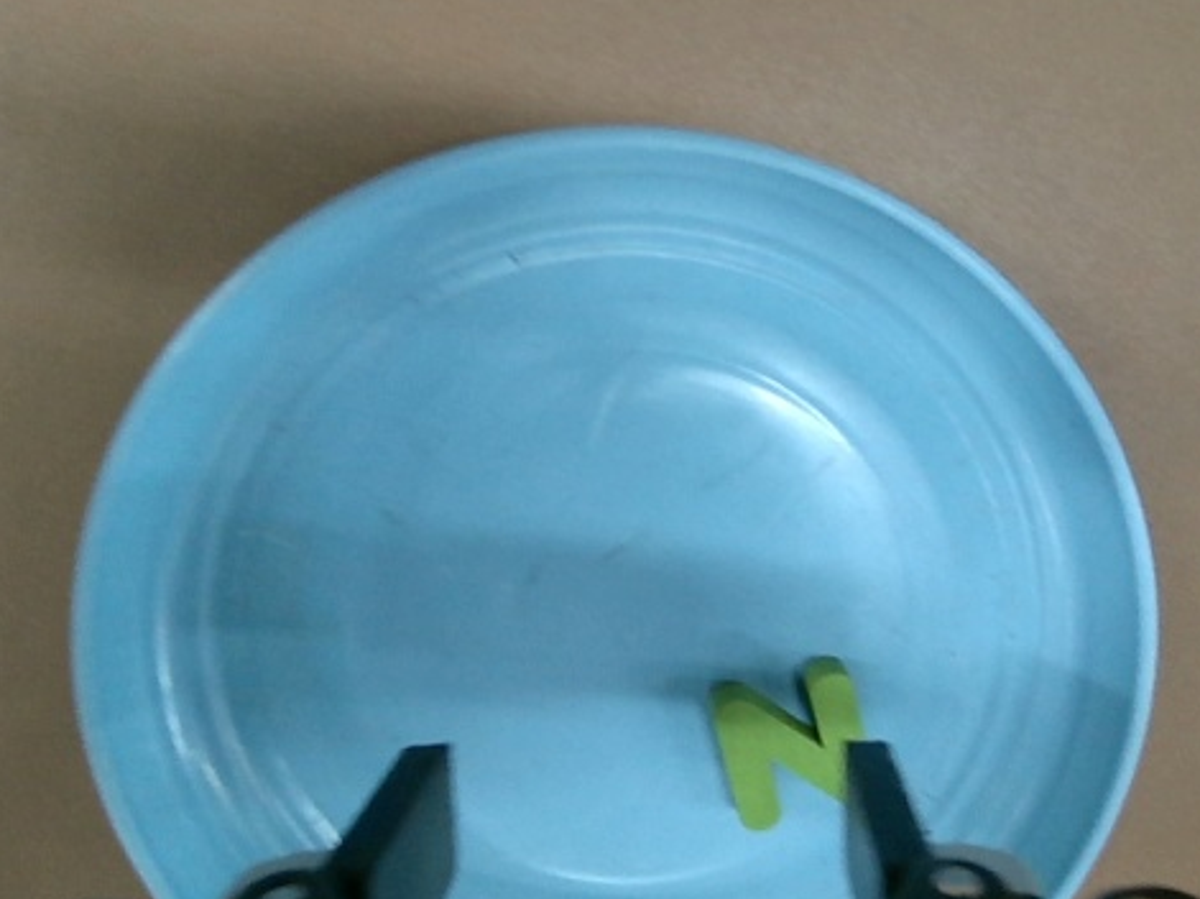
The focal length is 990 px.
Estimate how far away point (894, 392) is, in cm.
18.8
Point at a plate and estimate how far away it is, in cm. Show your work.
Position in the image: (527, 476)
Opposite edges: (77, 582), (1155, 582)
Span in the image = 1155 - 77 = 1078 px
True span ≈ 19.3 cm
Distance = focal length * true span / span in the image = 990 * 19.3 / 1078 = 17.7 cm
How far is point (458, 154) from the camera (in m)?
0.161
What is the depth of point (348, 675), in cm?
19.6
